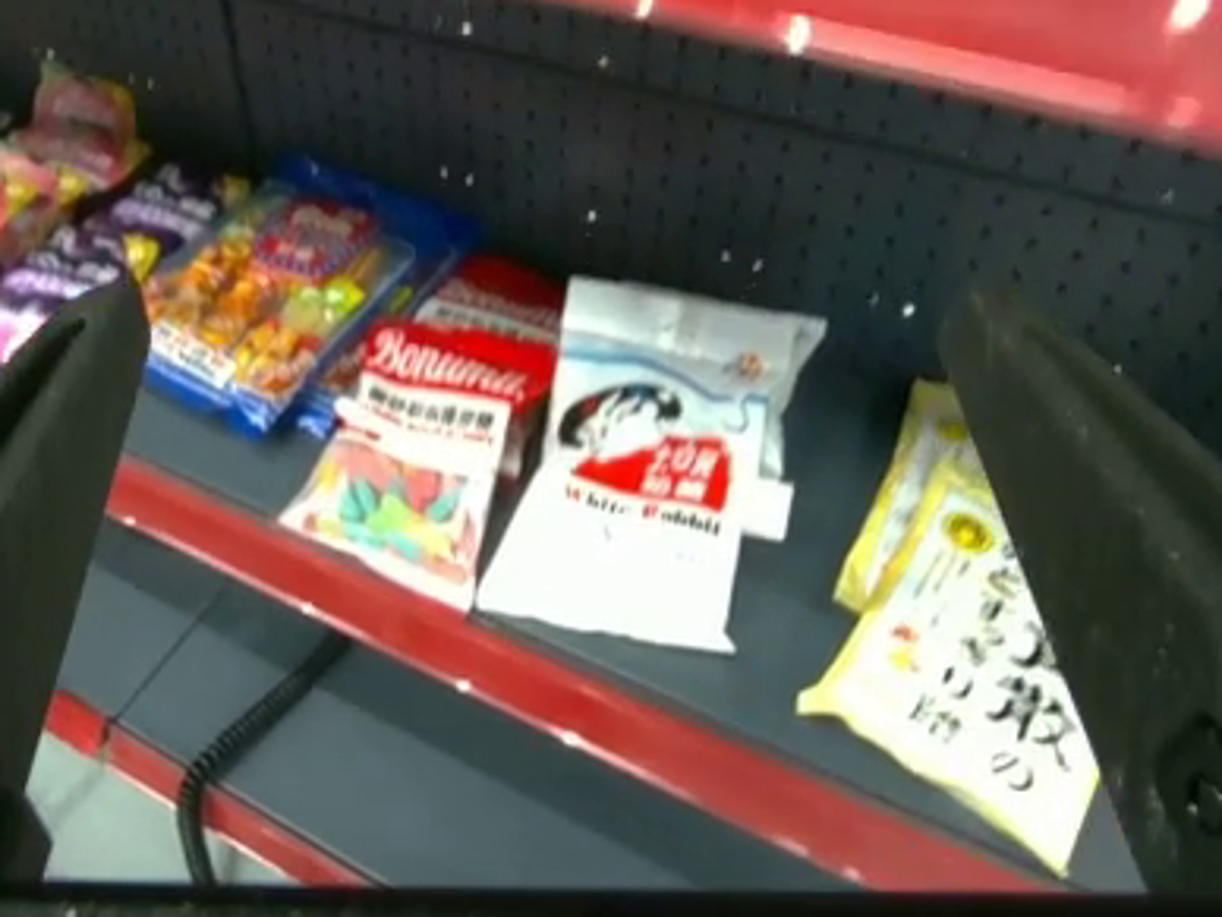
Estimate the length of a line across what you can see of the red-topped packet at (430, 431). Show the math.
True size ≈ 16.6 cm
Edges: (372, 566), (475, 329)
Apparent size = √((475 - 372)² + (566 - 329)²) = 258 px
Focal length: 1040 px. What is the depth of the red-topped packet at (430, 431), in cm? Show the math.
Depth = focal length · true size / apparent size = 1040 · 16.6 / 258 = 66.9 cm
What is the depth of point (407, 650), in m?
0.60
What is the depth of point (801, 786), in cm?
51.2
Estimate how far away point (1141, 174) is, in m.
0.54
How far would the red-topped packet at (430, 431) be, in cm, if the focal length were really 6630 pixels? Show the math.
Depth = focal length · true size / apparent size = 6630 · 16.6 / 258 = 426.6 cm
